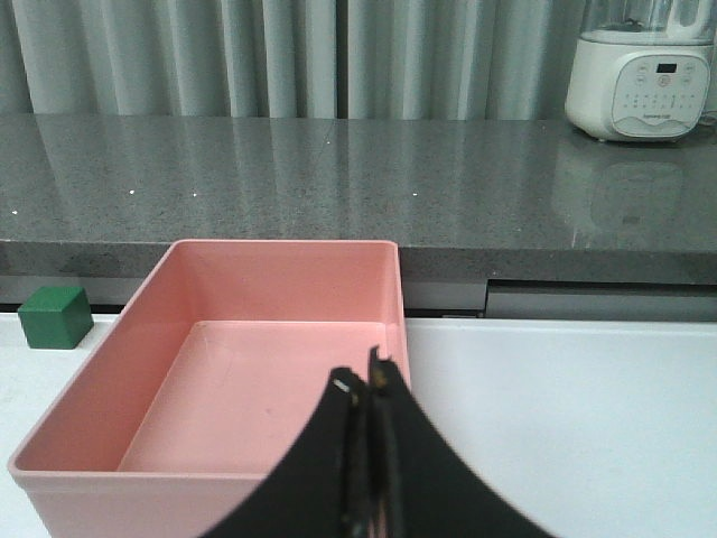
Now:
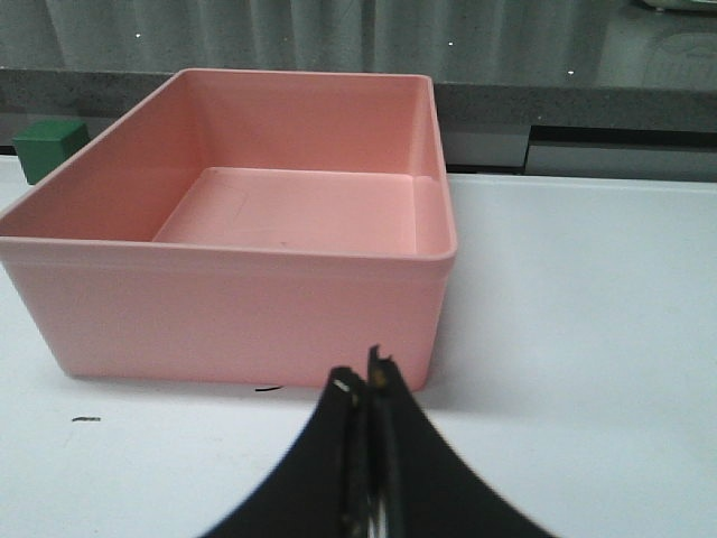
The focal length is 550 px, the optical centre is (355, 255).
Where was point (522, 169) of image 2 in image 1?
[483, 312]
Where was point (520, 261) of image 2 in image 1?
[482, 420]
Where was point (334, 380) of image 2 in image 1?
on the gripper
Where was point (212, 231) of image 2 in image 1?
[202, 397]
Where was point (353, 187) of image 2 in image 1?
[331, 340]
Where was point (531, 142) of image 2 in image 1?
[489, 290]
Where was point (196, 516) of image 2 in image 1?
out of view
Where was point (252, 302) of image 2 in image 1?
hidden
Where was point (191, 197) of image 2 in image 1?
[182, 358]
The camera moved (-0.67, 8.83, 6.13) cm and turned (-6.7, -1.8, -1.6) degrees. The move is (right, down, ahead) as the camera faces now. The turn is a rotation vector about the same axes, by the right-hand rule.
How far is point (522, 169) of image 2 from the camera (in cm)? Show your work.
Same point in image 1: (483, 312)
Lens distortion: small
Corrected for the turn = (483, 312) rotated by (6.7, 1.8, 1.6) degrees = (500, 251)
Parallax in y = 251 − 169 = 82 px
Pixels from centre = 251 − 255 = -4 px
Depth = (focal length × move down − pixels from centre × move ahead) ÷ parallax = (550 × 8.83 − (-4) × 6.13) ÷ 82 = (4856.5 − (-24.52)) ÷ 82 = 4881.02 ÷ 82 = 59.5 cm
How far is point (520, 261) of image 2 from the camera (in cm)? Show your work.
Same point in image 1: (482, 420)
Lens distortion: small
Corrected for the turn = (482, 420) rotated by (6.7, 1.8, 1.6) degrees = (493, 357)
Parallax in y = 357 − 261 = 96 px
Pixels from centre = 357 − 255 = 102 px
Depth = (focal length × move down − pixels from centre × move ahead) ÷ parallax = (550 × 8.83 − 102 × 6.13) ÷ 96 = (4856.5 − 625.26) ÷ 96 = 4231.24 ÷ 96 = 44.1 cm
